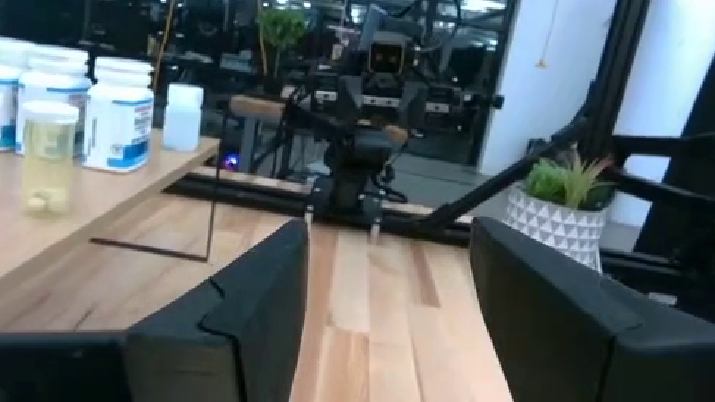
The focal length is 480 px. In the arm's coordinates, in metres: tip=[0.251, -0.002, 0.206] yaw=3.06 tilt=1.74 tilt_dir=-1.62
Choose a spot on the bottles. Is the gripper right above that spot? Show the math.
Bottles: at (46, 122)
Going straight down, the gripper lands: below the image
Offset right in the image ≈ -0.168 m
Offset up in the image ≈ 0.144 m
Image right, in the arm's axes = (cos(yaw), sin(yaw)) = (cos(3.06), sin(3.06)) = (-0.997, 0.082)
Image up, in the arm's axes = (-sin(yaw), cos(yaw)) = (-0.082, -0.997)
Move = offset right × image right + offset up × image up = -0.168 × (-0.997, 0.082) + 0.144 × (-0.082, -0.997) = (0.156, -0.157) m
Target = tip + move = (0.251, -0.002) + (0.156, -0.157) = (0.407, -0.159) m
Length of the move = √(0.156² + (-0.157)²) = 0.221 m
Lined up (within 0.02 m)? 0.221 ≥ 0.02, so no
